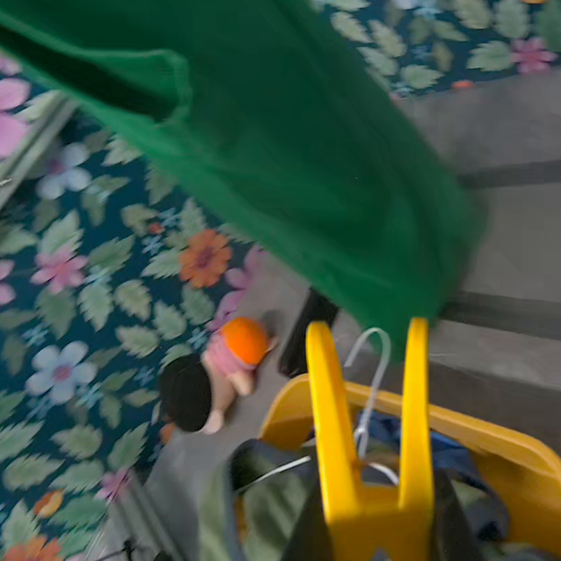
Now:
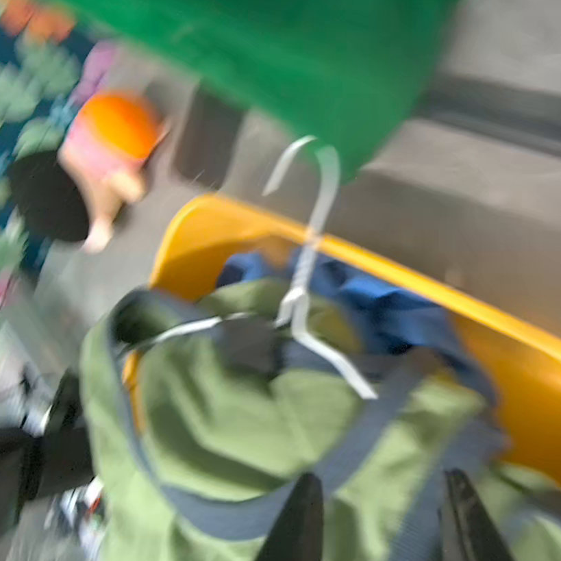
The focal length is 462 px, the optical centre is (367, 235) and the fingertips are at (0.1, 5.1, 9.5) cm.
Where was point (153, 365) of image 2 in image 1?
[256, 491]
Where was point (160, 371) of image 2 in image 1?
[262, 493]
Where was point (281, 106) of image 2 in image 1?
[360, 305]
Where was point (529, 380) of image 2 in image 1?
[530, 503]
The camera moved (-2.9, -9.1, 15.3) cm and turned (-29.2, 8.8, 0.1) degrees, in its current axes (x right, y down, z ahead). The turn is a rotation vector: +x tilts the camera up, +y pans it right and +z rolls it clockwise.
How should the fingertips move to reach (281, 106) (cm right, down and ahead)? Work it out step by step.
Same point in image 1: (360, 305)
Lens distortion: small, but non-square pixels can throw off triangulation
Estimated depth ≈ 22.5 cm
Right of the camera ≈ -4.2 cm
Down from the camera ≈ -5.9 cm
From the fingertips = (right, down, depth) − fingertips = (-4.2, -5.9, 22.5) − (0.1, 5.1, 9.5) = (-4.3, -11.0, 13.0) cm
If I closed now, would that point be between the fingertips? no
